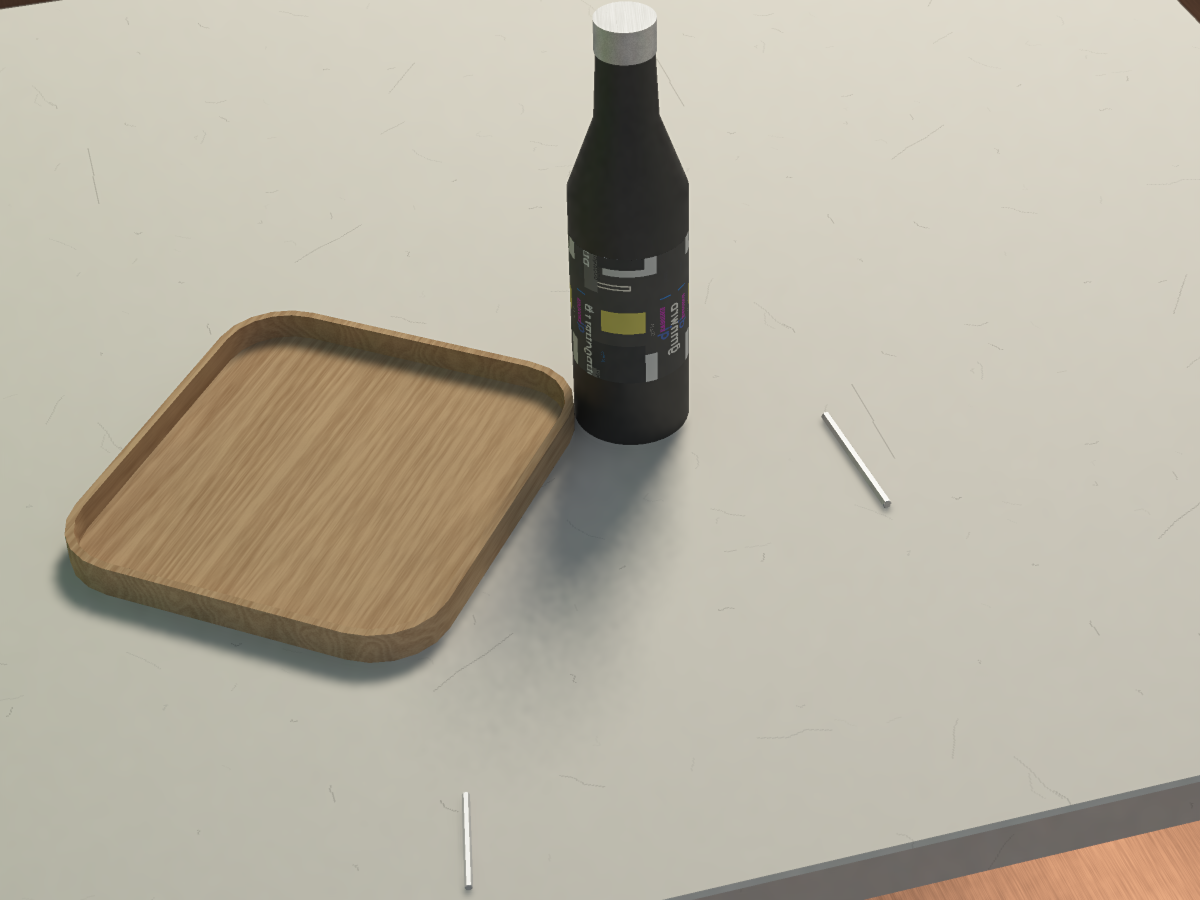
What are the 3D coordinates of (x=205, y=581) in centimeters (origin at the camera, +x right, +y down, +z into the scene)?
(-19.0, 6.3, 117.8)

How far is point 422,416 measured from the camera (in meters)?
1.275

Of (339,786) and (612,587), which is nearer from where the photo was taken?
(339,786)

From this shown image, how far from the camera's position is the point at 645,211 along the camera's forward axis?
1170 mm

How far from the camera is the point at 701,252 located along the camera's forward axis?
4.567 feet

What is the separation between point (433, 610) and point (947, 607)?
243 millimetres

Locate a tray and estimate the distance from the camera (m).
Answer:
(324, 485), 1.233 m

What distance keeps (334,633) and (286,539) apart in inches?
3.46

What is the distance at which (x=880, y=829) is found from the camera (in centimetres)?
104.9

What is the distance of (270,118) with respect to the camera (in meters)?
1.517

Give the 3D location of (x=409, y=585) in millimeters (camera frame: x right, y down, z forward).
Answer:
(-91, 65, 1173)

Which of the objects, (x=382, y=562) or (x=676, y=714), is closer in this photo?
(x=676, y=714)

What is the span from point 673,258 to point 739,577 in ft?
0.522

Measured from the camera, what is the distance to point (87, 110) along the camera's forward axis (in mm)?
1529

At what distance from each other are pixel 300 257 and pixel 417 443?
0.630 ft

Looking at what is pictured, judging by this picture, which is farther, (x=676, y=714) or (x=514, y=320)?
(x=514, y=320)

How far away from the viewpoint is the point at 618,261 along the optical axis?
118.6 cm

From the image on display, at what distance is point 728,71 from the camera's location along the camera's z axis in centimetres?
154.9
